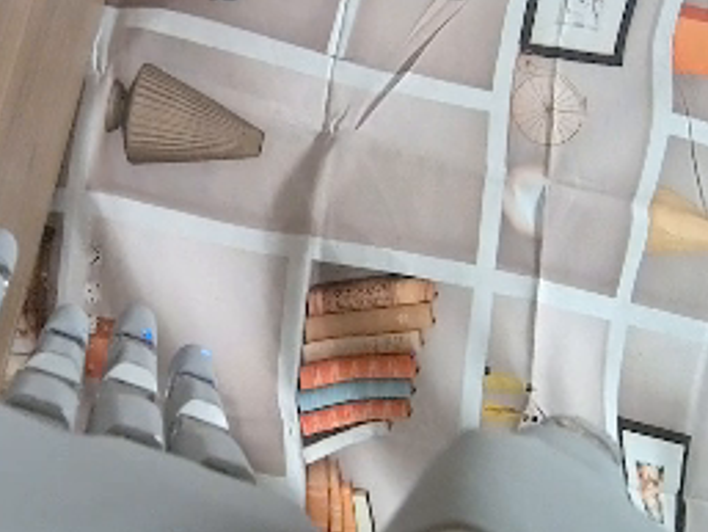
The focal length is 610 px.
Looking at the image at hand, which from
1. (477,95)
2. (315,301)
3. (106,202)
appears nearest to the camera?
(106,202)

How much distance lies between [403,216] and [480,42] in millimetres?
166

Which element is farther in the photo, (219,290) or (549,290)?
(549,290)

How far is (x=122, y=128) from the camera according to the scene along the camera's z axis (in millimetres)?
478

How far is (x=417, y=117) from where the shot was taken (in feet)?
1.888

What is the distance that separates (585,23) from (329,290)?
0.327 m

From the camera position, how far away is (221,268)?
0.513 m

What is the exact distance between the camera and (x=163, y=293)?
1.584ft

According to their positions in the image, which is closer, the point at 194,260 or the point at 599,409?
the point at 194,260

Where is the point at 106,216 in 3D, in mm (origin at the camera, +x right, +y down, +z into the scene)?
(-201, -38, 467)

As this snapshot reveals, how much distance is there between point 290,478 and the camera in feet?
1.672

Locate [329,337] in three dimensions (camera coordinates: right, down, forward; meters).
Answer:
(-0.026, 0.058, 0.542)

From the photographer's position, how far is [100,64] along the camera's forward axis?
47.5 cm

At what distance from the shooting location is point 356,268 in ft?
1.772

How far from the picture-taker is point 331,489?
53.2 cm

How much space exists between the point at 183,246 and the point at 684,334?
0.459 meters

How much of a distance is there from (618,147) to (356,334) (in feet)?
0.914

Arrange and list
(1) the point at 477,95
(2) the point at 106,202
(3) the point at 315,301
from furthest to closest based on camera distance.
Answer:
1. (1) the point at 477,95
2. (3) the point at 315,301
3. (2) the point at 106,202

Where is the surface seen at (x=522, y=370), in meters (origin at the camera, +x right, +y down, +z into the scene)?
(0.131, 0.082, 0.566)

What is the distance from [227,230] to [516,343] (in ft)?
0.848

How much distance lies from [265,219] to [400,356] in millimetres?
158

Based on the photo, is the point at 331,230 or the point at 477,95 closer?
the point at 331,230

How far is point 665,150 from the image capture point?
0.639 metres
